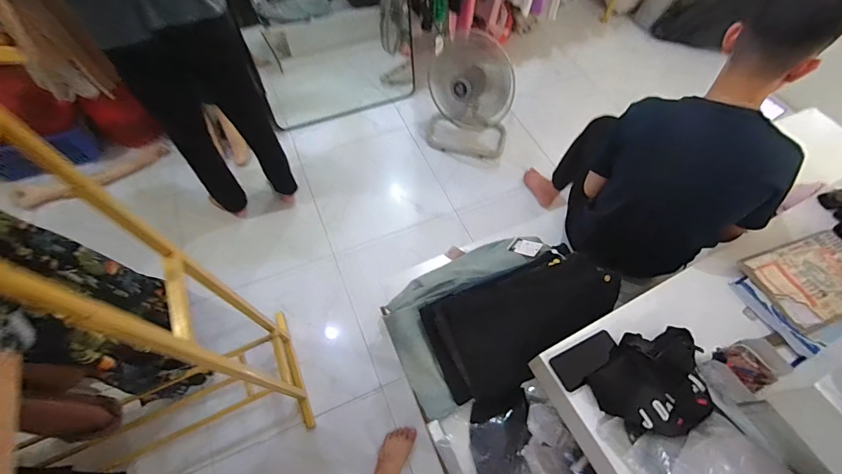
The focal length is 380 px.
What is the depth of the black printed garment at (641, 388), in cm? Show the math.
Edge pixels: (585, 382), (705, 382)
Actual span parallel to the image plane ≈ 25.1 cm
Span in pixels = 705 − 585 = 120 px
Depth = focal length × actual span / span in pixels = 380 × 25.1 / 120 = 79.5 cm
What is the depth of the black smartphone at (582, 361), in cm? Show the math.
Edge pixels: (557, 377), (615, 343)
Actual span parallel to the image plane ≈ 15.2 cm
Span in pixels = √((615 − 557)² + (377 − 343)²) = 67 px
Depth = focal length × actual span / span in pixels = 380 × 15.2 / 67 = 86.2 cm
